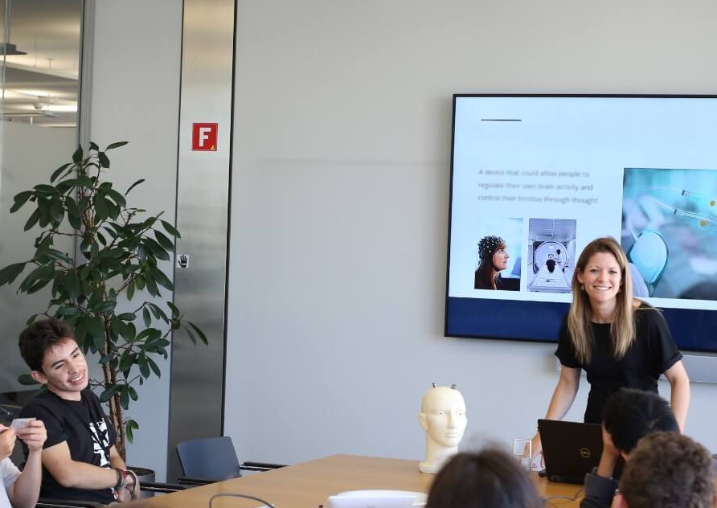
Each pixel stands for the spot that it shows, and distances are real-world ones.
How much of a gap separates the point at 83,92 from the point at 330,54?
1.63 meters

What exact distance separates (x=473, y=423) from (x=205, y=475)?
2.17 m

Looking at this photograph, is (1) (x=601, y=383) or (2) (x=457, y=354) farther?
(2) (x=457, y=354)

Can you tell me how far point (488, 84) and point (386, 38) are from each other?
649 millimetres

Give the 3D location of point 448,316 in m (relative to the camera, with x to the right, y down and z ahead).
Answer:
(0.49, 0.34, 7.08)

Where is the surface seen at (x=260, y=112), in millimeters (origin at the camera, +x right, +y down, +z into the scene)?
(-570, -820, 7536)

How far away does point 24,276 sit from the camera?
24.8 ft

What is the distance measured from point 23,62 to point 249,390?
229cm

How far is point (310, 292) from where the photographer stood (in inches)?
293

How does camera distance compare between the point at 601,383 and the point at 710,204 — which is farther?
the point at 710,204

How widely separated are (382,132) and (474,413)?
1644 mm

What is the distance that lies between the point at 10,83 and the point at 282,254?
1.81m

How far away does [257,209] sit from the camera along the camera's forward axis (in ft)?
24.7

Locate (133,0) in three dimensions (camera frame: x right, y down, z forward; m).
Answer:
(-1.36, -1.53, 7.87)

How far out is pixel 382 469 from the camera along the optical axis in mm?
5127

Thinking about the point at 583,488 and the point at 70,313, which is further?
the point at 70,313

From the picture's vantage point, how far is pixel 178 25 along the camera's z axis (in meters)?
7.75

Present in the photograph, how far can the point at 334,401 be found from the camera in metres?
7.38

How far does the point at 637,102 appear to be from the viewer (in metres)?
6.76

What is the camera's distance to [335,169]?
738cm

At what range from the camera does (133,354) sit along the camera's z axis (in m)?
7.17
